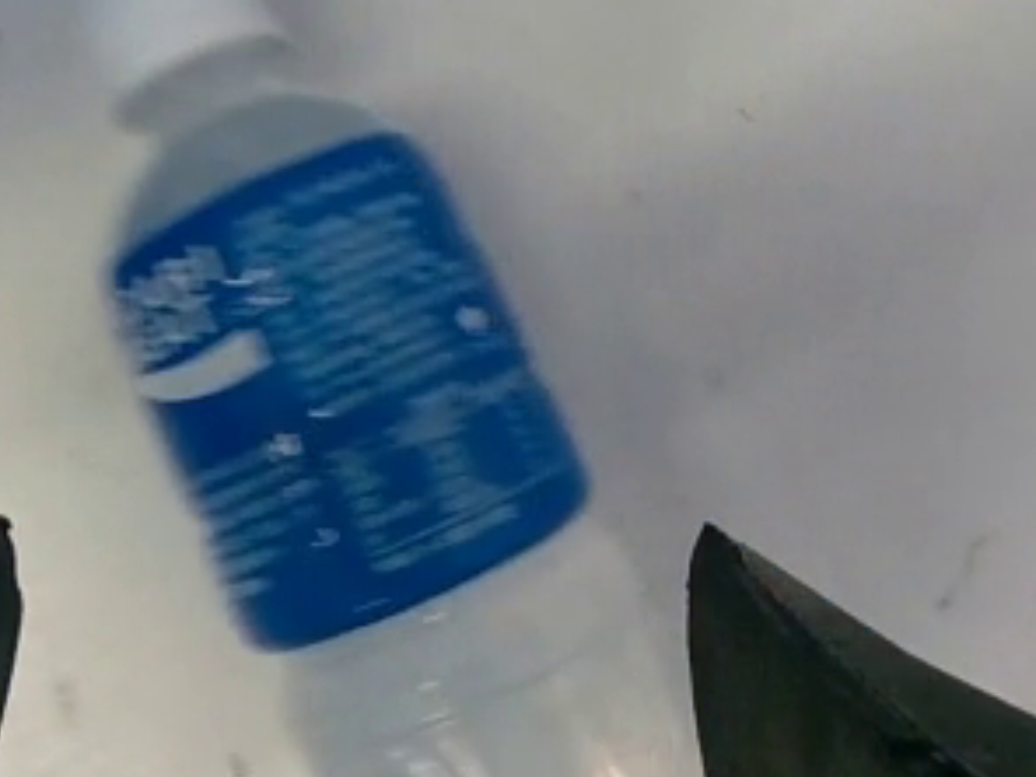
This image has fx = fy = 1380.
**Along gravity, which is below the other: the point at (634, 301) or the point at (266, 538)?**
The point at (634, 301) is lower.

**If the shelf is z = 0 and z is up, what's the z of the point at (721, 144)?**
It's 0.0 cm up.

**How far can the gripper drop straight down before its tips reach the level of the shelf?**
The drop is 11.9 cm.

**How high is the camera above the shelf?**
It's 26.8 cm up.

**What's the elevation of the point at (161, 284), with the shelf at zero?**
Its height is 4.7 cm.

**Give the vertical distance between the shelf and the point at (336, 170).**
Its height is 5.4 cm.

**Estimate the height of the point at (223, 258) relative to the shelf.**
It's 5.3 cm up.

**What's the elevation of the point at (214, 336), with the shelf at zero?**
Its height is 5.3 cm.

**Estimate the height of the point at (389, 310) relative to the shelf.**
Its height is 5.7 cm.

